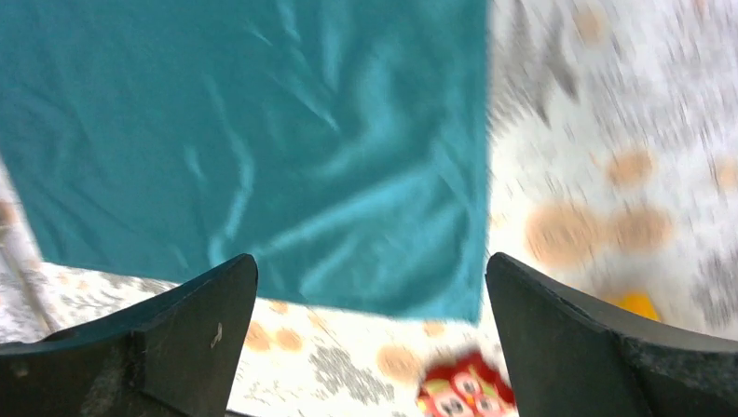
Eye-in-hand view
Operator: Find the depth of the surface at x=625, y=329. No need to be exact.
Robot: 0.08 metres
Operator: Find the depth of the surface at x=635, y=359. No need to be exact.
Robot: 0.06 metres
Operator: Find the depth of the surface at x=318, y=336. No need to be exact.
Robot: 0.36 metres
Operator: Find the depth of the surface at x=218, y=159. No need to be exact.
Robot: 0.32 metres
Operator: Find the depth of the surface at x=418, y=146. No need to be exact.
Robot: 0.26 metres
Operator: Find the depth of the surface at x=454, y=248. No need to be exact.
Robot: 0.28 metres
